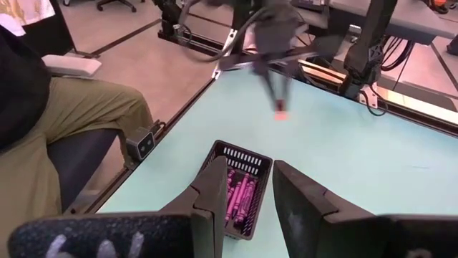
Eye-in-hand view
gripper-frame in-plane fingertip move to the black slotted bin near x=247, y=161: 16mm to the right and 153mm down
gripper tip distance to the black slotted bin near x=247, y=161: 336mm
